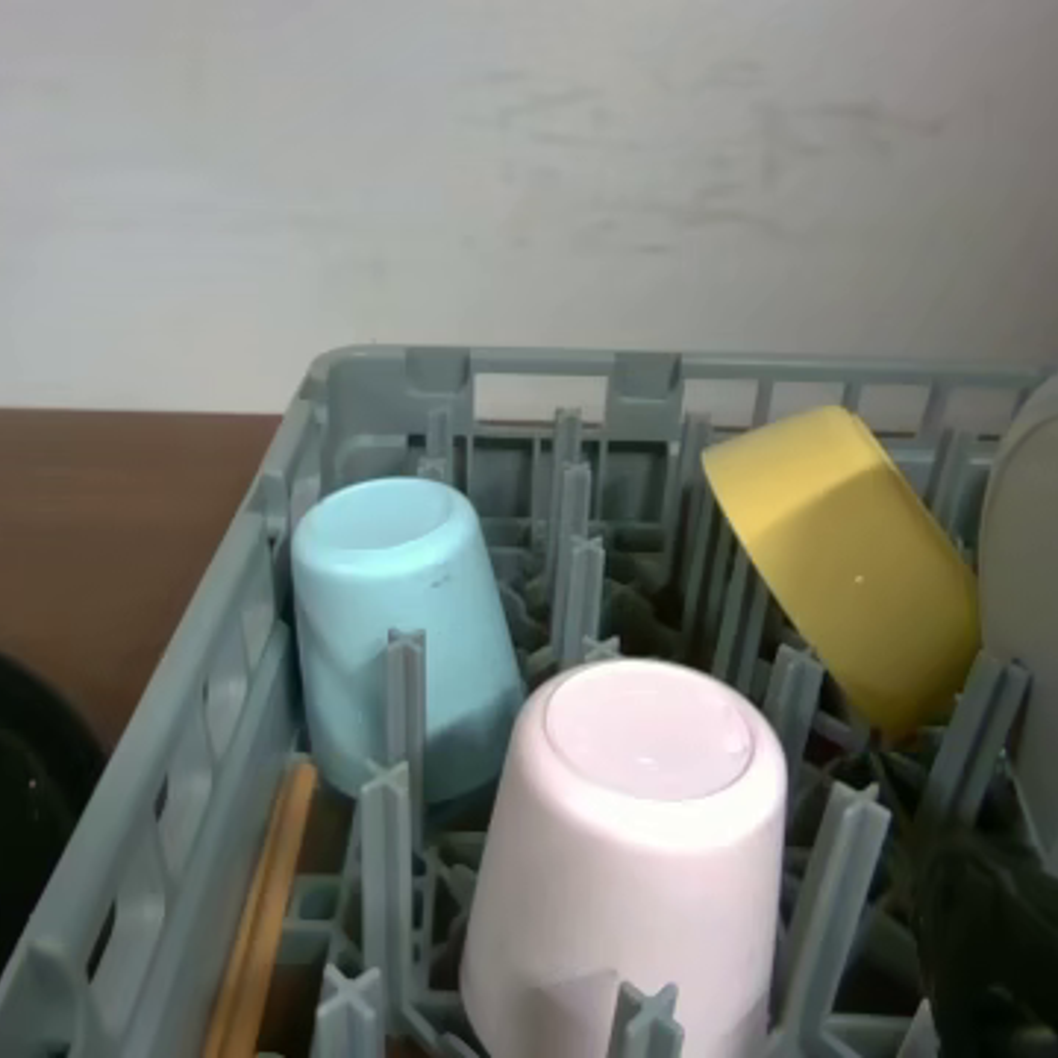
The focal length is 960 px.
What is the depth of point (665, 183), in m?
0.546
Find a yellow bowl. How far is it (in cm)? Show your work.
Location: (853, 556)
Endpoints: (761, 426), (951, 695)
Size in the image = √((951 − 761)² + (695 − 426)²) = 329 px
Real size ≈ 10.0 cm
Depth = focal length × real size ÷ size in the image = 960 × 10.0 ÷ 329 = 29.2 cm
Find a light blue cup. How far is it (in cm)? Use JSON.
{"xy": [392, 568], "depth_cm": 26.8}
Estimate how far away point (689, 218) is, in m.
0.555
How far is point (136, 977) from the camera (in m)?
0.199
